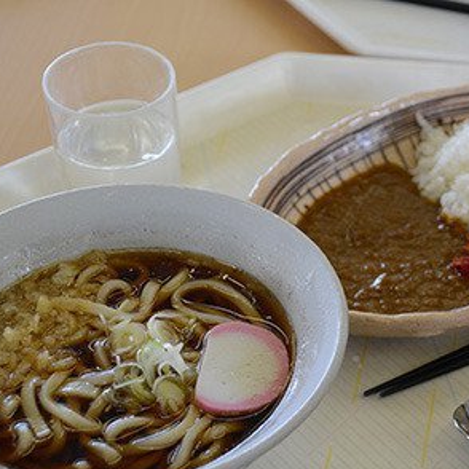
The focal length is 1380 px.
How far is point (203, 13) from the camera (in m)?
1.035
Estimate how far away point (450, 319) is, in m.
0.730
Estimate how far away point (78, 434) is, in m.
0.645
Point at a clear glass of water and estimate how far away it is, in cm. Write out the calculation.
Location: (114, 115)
Edge pixels: (82, 47), (147, 182)
Span in the image = √((147 − 82)² + (182 − 47)²) = 150 px
Physical span ≈ 9.0 cm
Depth = focal length × physical span ÷ span in the image = 1380 × 9.0 ÷ 150 = 82.8 cm
